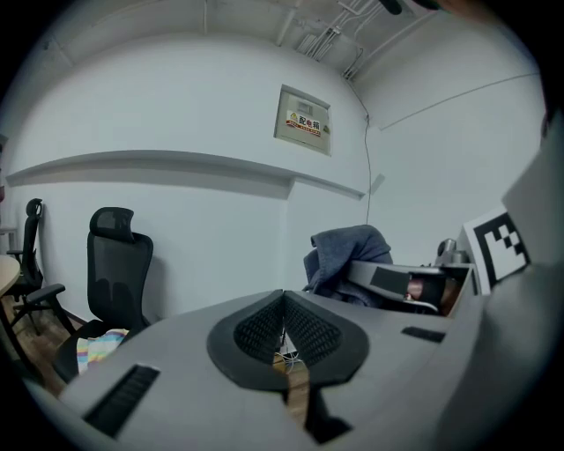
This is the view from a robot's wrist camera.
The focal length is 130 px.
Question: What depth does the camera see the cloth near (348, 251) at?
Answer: 12.5 cm.

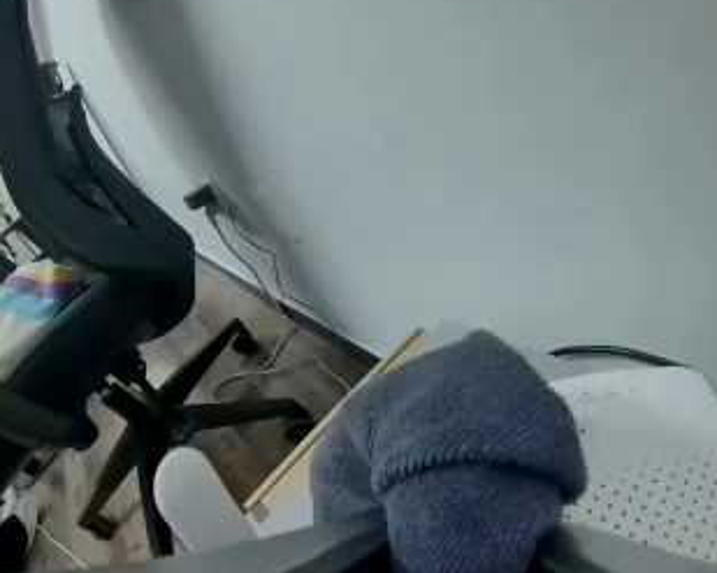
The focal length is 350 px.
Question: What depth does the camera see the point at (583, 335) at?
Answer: 23.6 cm.

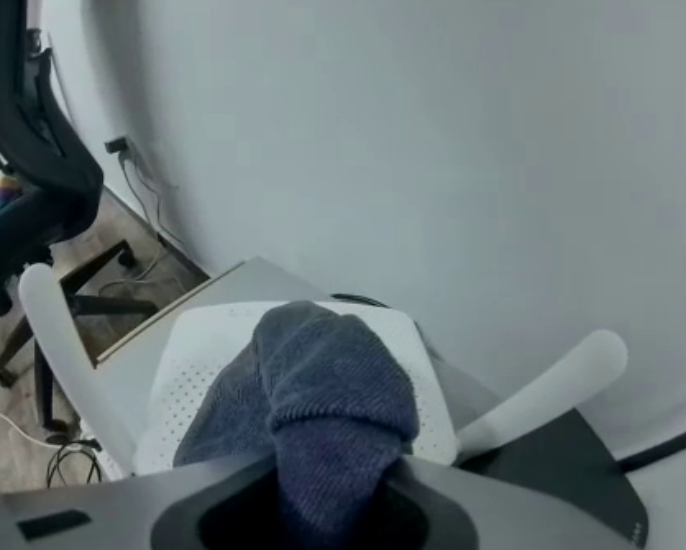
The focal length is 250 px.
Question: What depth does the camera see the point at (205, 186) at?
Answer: 38.2 cm.

